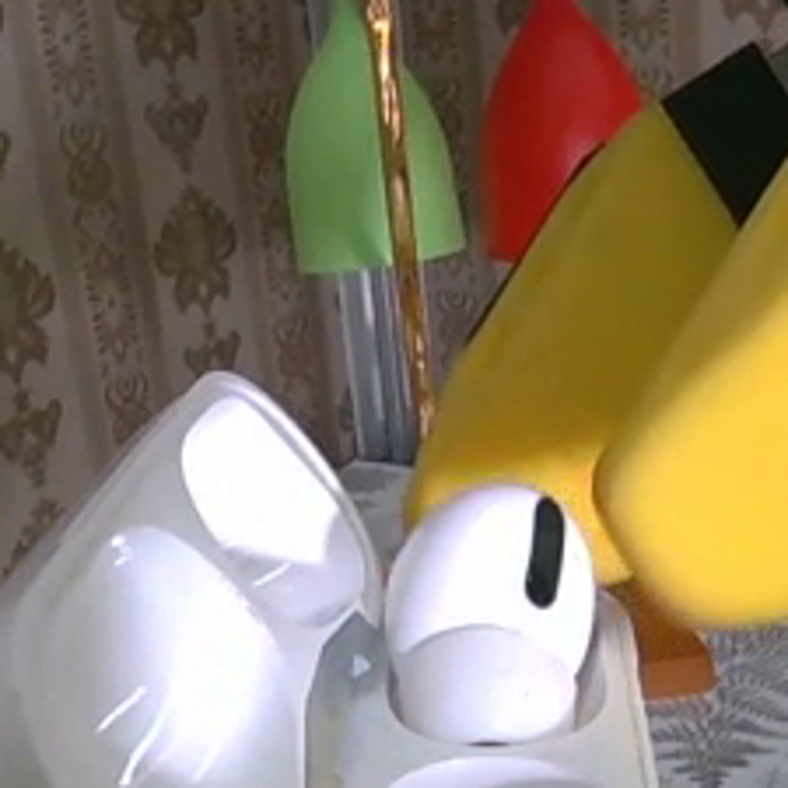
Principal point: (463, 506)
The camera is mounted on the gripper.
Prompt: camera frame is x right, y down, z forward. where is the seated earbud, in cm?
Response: (0.2, 0.6, 9.2)

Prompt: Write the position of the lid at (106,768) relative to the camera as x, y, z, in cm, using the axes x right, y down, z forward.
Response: (-1.5, 1.1, 5.9)

